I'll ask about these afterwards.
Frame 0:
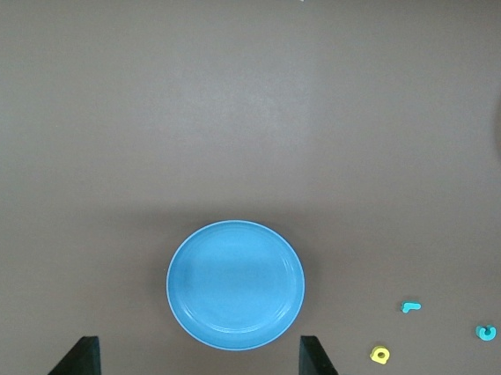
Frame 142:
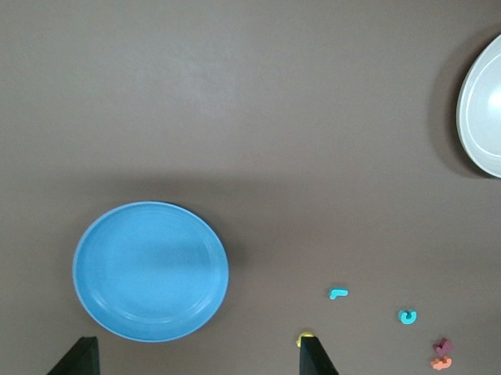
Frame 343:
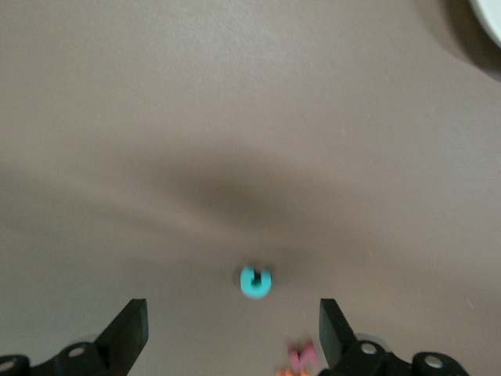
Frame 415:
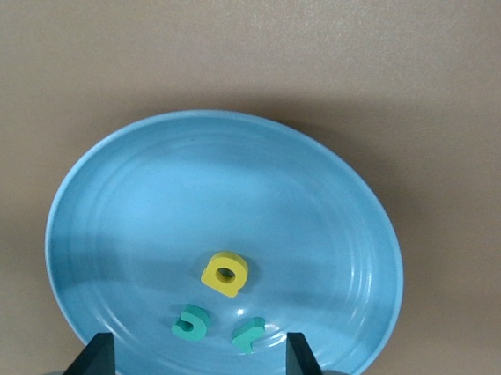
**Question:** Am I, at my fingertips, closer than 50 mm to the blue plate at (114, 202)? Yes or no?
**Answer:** No.

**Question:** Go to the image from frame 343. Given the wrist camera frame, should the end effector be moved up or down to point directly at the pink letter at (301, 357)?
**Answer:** Down.

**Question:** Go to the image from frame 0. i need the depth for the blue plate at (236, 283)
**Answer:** 509 mm.

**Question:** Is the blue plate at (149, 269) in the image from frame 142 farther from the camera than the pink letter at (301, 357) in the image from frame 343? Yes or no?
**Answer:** Yes.

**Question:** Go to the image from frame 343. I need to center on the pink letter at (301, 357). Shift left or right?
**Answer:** Right.

